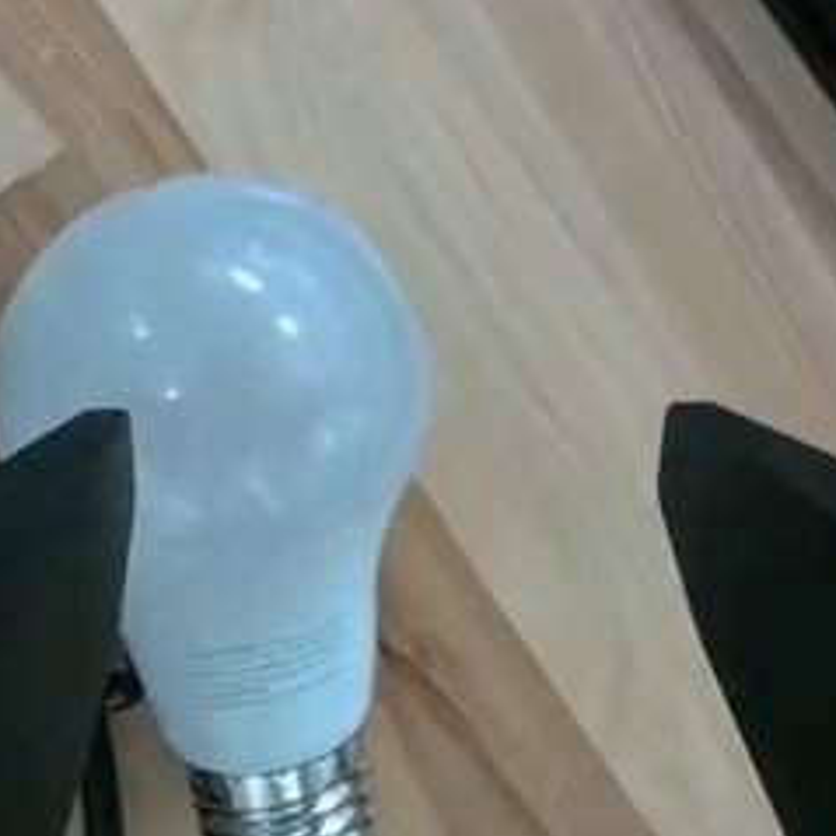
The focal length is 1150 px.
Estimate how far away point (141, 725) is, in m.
0.172
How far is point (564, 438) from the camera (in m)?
0.189
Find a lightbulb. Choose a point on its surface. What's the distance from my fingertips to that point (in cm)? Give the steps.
Where the fingertips would meet: pixel (428, 449), depth ≈ 10.9 cm
Lightbulb: pixel (208, 508), depth ≈ 13.4 cm
Forward = object depth − fingertip depth = 13.4 − 10.9 = 2.5 cm
Right of the fingertips ≈ -2.3 cm
Down from the fingertips ≈ 1.1 cm
Straight-line distance = √(forward² + right² + down²) = √(2.5² + (-2.3)² + 1.1²) = 3.6 cm
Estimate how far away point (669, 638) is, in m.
0.185
